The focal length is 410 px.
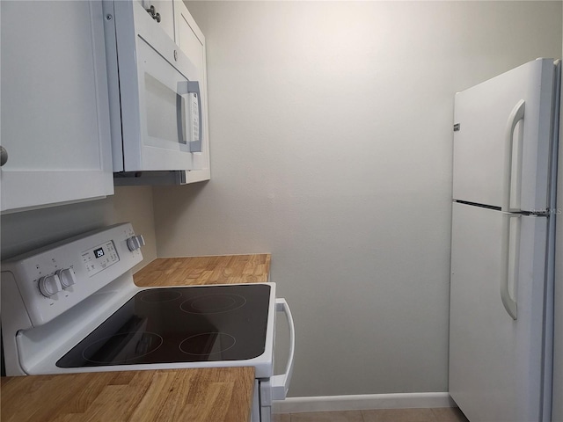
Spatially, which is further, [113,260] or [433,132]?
[433,132]

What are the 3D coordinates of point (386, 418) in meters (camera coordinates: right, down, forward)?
(0.59, 1.17, 2.33)

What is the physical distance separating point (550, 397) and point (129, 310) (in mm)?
1661

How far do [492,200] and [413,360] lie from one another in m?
1.10

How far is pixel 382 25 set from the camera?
2.21 meters

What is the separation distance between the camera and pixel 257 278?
1.85 metres

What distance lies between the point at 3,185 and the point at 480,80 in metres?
2.28

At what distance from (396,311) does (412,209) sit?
0.59 metres

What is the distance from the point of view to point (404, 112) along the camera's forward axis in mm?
2252

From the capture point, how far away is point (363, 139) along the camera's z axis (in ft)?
7.45

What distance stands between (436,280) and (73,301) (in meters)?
1.90

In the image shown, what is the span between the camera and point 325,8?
220 centimetres

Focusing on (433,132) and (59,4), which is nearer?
(59,4)

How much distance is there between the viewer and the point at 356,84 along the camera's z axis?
2.24m

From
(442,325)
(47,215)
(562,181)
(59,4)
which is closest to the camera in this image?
(59,4)

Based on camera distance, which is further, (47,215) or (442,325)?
(442,325)

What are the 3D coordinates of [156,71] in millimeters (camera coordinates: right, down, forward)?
(-350, -389, 1156)

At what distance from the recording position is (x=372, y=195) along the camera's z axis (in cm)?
230

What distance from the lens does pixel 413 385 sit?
2.42 metres

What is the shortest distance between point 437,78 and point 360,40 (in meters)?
0.46

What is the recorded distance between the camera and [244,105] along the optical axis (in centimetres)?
225

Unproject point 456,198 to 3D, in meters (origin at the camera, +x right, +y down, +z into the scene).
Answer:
(0.94, -0.07, 2.21)

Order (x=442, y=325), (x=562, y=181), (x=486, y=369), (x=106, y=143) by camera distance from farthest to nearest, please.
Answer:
(x=442, y=325)
(x=486, y=369)
(x=562, y=181)
(x=106, y=143)
